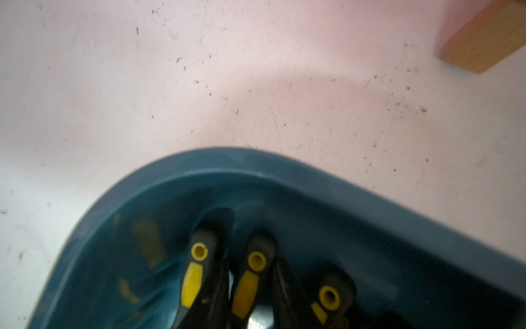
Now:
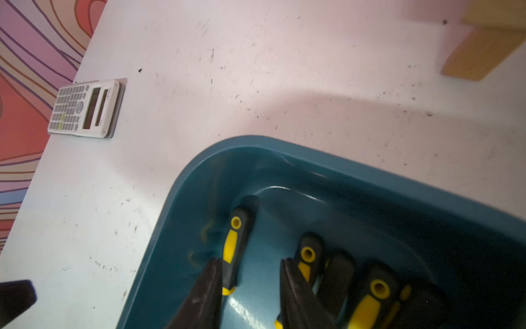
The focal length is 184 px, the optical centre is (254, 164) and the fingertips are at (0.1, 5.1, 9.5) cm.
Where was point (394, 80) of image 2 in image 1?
[387, 61]
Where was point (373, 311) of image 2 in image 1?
out of view
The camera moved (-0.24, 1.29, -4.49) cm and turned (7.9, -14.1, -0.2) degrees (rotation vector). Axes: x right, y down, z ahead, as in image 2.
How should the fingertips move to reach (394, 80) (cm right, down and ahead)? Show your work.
Match in image 1: (387, 61)
Lens distortion: small
Without the rotation = (387, 61) rotated by (-7.9, 14.1, 0.2) degrees = (458, 73)
Parallax in x = 458 − 394 = 64 px
Pixels from centre = 458 − 254 = 204 px
Depth = (focal length × move right − pixels from centre × move ahead) / parallax = (184 × (-0.24) − 204 × (-4.49)) / 64 = (-44.16 − (-915.96)) / 64 = 871.8 / 64 = 13.6 cm
Right of the camera ≈ 10.3 cm
Down from the camera ≈ -5.8 cm
Offset = (right, down, depth) − fingertips = (10.3, -5.8, 13.6) − (0.1, 5.1, 9.5) = (10.2, -10.9, 4.1) cm
If I closed now, would that point be between the fingertips? no
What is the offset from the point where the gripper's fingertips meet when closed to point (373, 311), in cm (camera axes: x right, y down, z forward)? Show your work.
Match in image 1: out of view, so can't triangulate
Estimated depth ≈ 10.4 cm
Right of the camera ≈ 6.8 cm
Down from the camera ≈ 7.8 cm
Offset = (right, down, depth) − fingertips = (6.8, 7.8, 10.4) − (0.1, 5.1, 9.5) = (6.7, 2.7, 0.9) cm
If I closed now, would that point be between the fingertips? no
